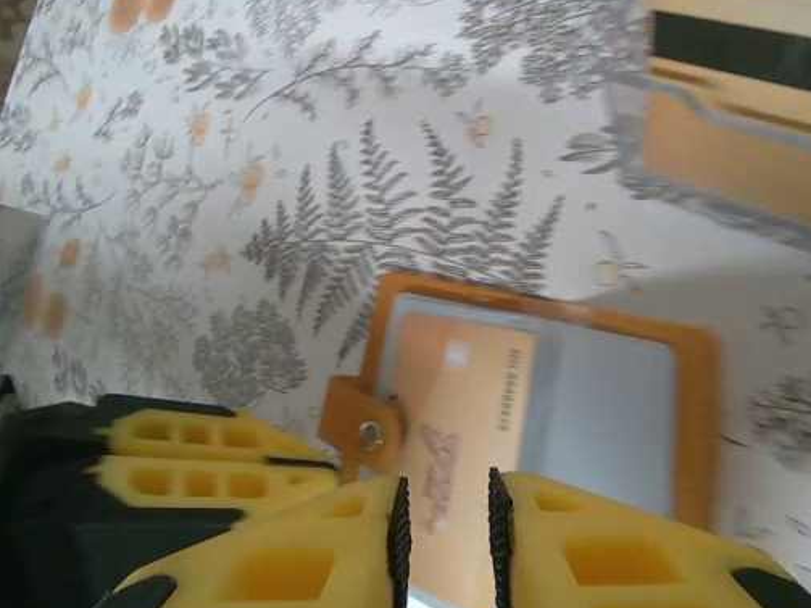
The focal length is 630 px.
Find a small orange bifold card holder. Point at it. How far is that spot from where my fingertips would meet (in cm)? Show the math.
Where the fingertips would meet: pixel (449, 503), depth ≈ 9.3 cm
Small orange bifold card holder: pixel (481, 378), depth ≈ 20.0 cm
Forward = object depth − fingertip depth = 20.0 − 9.3 = 10.7 cm
Right of the fingertips ≈ 1.1 cm
Down from the fingertips ≈ 0.1 cm
Distance = √(forward² + right² + down²) = √(10.7² + 1.1² + 0.1²) = 10.8 cm
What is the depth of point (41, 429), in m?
0.158
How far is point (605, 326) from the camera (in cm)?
19.0
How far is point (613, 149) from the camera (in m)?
0.201
